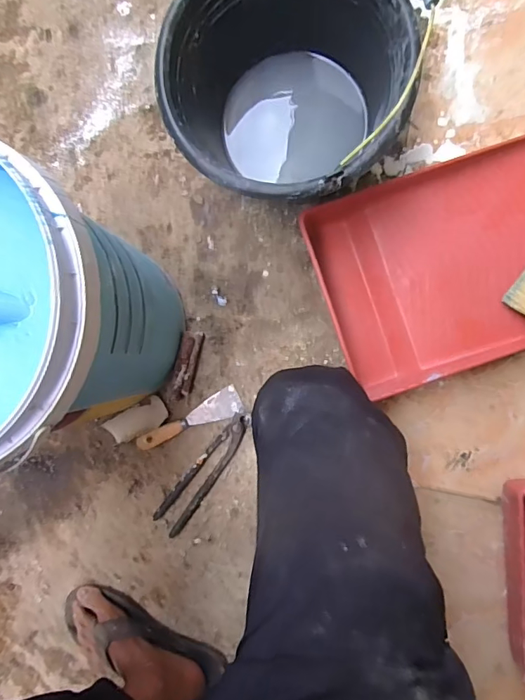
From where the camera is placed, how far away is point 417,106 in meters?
0.704

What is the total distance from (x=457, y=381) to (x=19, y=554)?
75.3 cm

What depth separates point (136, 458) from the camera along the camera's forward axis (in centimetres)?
74.9

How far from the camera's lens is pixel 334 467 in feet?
1.410

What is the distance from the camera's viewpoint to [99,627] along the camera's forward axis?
700 mm

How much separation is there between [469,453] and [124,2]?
0.888 metres

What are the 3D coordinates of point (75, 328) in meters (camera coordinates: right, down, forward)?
(-0.157, -0.017, 0.402)

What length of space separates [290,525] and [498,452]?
0.393 meters

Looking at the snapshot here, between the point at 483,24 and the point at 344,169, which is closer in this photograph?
the point at 344,169

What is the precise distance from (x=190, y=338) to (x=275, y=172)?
0.973 ft

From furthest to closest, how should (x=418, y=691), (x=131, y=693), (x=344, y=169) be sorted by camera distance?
(x=131, y=693) → (x=344, y=169) → (x=418, y=691)

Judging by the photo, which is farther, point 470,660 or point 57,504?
point 57,504

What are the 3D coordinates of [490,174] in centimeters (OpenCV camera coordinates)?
(32.0, -24.5, 64.2)

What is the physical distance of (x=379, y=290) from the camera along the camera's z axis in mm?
685

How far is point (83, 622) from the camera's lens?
2.366 feet

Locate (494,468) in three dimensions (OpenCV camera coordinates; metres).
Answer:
(0.347, 0.177, 0.672)

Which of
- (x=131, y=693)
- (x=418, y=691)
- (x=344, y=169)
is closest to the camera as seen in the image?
(x=418, y=691)

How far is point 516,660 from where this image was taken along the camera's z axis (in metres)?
0.654

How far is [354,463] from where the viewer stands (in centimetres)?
43.2

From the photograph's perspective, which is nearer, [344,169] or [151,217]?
[344,169]

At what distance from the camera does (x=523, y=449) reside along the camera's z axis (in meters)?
0.668

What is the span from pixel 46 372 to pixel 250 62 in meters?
0.527

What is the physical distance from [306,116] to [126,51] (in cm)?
31.3
